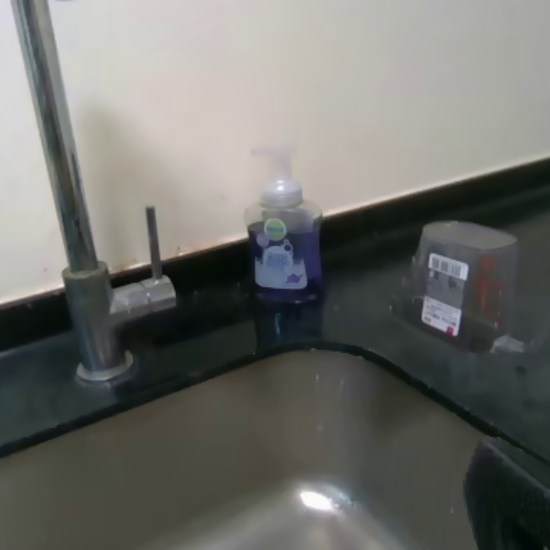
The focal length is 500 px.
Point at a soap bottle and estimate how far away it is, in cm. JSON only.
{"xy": [281, 216], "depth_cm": 51.5}
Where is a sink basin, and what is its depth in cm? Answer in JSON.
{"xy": [298, 456], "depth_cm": 50.1}
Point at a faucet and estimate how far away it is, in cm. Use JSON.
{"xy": [106, 306], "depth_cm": 41.2}
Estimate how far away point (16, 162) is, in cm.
45.3
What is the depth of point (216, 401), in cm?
44.5
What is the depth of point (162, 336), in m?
0.490
